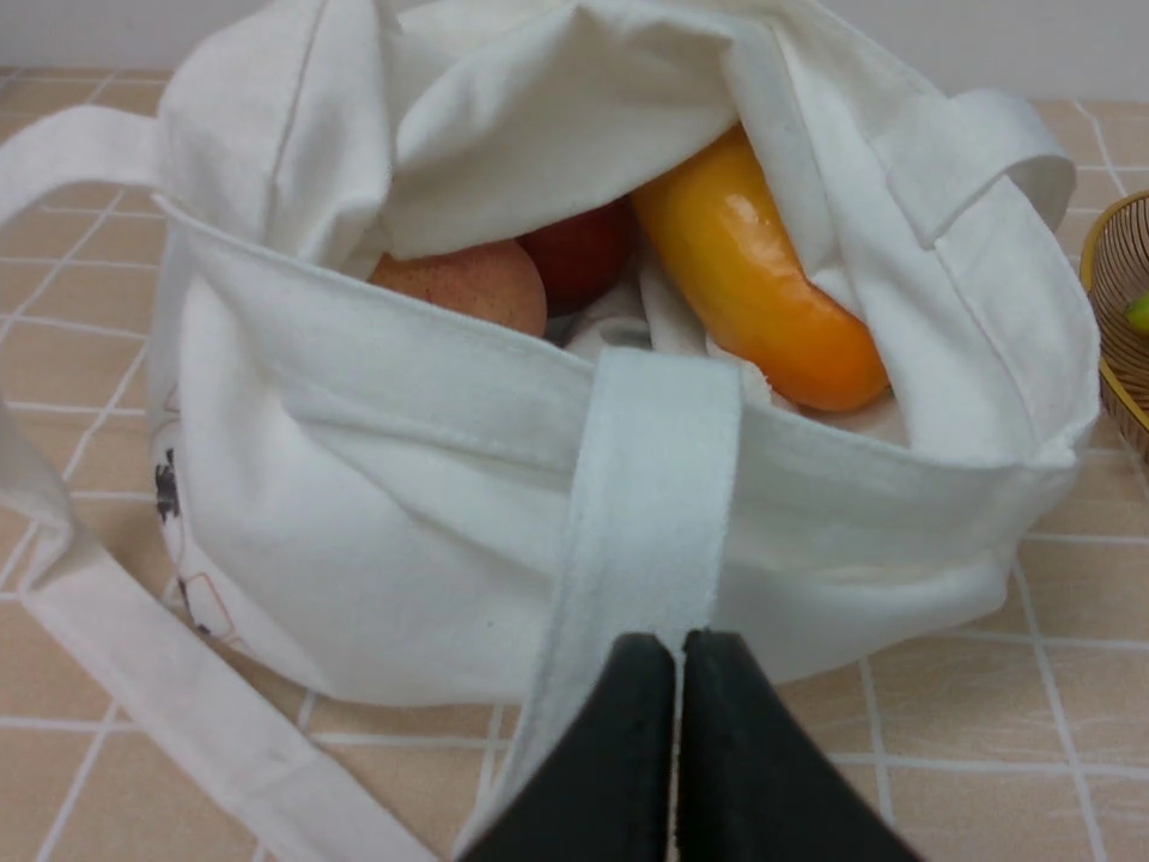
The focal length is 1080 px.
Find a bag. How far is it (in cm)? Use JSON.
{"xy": [475, 498], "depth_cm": 18.8}
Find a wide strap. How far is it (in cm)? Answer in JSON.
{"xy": [241, 750], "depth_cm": 25.1}
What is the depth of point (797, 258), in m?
0.302
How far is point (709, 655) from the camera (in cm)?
10.6
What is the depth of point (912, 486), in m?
0.198
